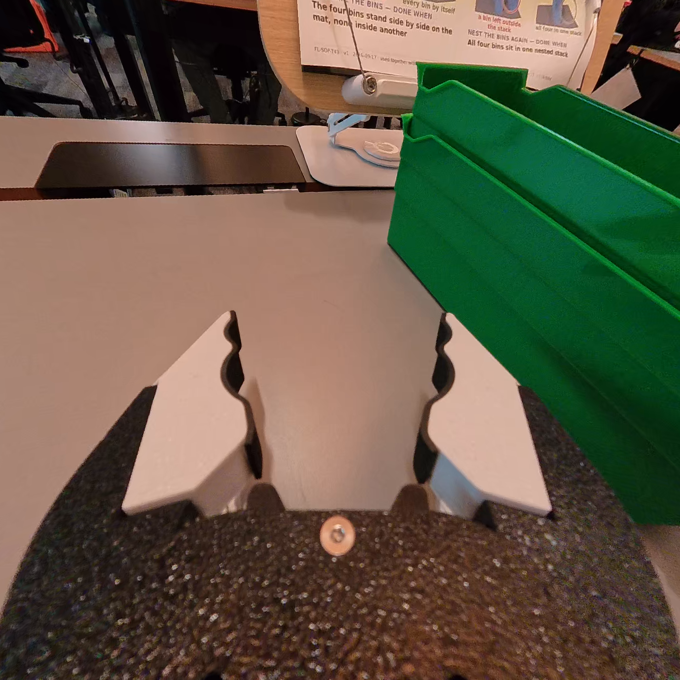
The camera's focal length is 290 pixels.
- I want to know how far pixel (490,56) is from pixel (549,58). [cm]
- 6.2 centimeters
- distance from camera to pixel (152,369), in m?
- 0.177 meters
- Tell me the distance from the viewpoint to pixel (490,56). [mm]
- 245 millimeters
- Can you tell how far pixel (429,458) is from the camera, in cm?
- 7.1 centimeters
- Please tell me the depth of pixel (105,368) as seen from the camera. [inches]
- 6.8 inches
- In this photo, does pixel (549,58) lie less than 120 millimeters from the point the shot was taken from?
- No
